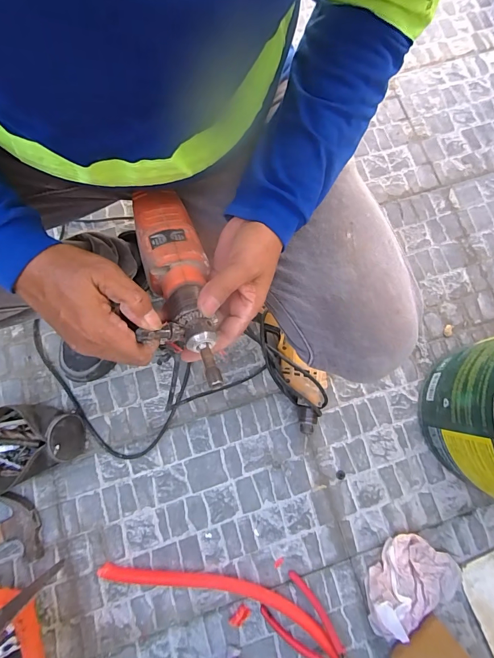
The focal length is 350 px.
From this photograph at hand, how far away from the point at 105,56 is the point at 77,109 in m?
0.04

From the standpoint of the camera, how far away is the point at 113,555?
0.61 metres

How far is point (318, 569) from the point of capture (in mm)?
610

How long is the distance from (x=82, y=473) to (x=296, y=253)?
546 millimetres

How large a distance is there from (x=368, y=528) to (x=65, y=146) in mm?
698

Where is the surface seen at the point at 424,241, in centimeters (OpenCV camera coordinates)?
(37.1, -18.4, 72.5)

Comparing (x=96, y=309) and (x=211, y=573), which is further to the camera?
(x=211, y=573)

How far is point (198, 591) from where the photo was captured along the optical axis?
0.60m

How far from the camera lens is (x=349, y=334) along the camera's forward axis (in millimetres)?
371

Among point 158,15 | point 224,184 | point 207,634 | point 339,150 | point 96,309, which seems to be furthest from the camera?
point 207,634

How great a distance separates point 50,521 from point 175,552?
22.1 cm

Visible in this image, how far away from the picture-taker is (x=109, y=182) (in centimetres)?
30.6

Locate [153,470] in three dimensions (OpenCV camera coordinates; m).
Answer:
(-0.165, 0.251, 0.632)

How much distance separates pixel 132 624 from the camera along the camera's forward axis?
1.937ft

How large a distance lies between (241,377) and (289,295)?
1.033 feet

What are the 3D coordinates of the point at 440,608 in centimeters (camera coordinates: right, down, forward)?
(32.4, 46.8, 60.3)

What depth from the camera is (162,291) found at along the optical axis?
13.19 inches

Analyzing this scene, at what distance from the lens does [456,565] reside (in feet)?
1.98

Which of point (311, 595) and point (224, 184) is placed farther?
point (311, 595)

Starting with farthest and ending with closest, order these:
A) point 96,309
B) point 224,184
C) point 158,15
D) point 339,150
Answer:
1. point 224,184
2. point 339,150
3. point 96,309
4. point 158,15

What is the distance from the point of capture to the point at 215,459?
63.9 cm

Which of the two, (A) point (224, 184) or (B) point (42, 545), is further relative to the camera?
(B) point (42, 545)

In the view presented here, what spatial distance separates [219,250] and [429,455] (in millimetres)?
561
